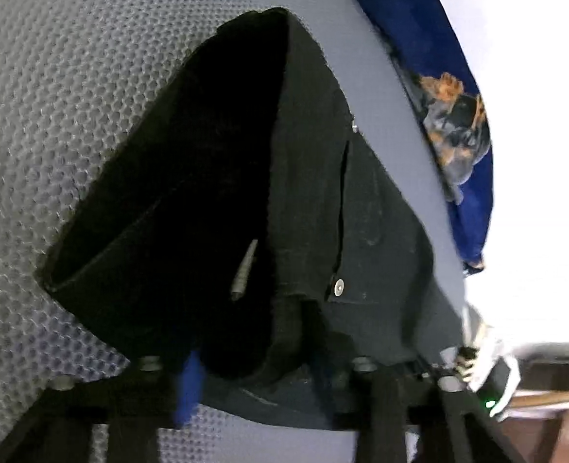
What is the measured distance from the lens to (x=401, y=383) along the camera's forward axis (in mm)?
71

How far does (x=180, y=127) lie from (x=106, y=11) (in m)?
0.078

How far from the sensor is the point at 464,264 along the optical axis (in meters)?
0.745

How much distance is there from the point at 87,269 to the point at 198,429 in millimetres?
114

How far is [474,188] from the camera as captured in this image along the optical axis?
0.495 metres

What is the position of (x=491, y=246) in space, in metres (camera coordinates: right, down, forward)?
(0.611, 0.044, 0.724)

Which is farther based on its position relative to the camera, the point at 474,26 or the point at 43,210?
the point at 474,26

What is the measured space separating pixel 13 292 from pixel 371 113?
33.5 cm

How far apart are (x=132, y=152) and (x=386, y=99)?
32.4 centimetres

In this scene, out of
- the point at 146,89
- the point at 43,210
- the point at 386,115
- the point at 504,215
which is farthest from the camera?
the point at 504,215

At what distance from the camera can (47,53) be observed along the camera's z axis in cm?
8.2

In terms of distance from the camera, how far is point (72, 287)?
3.76 inches

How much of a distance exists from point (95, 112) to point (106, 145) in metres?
0.016

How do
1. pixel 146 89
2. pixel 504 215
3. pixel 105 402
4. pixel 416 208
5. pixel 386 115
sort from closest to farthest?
pixel 105 402
pixel 146 89
pixel 386 115
pixel 416 208
pixel 504 215

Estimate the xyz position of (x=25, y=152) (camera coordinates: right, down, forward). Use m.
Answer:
(-0.101, -0.031, 0.082)

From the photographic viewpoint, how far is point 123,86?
112 millimetres

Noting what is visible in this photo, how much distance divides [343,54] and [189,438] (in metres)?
0.345

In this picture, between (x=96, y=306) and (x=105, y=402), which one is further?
(x=96, y=306)

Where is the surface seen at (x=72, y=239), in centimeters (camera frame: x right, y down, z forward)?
(-8.5, 0.3, 9.9)

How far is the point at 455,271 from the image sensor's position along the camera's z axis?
0.670 m

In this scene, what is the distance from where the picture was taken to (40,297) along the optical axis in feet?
0.287

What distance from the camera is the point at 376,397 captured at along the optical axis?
0.212 ft

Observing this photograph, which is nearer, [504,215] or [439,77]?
[439,77]
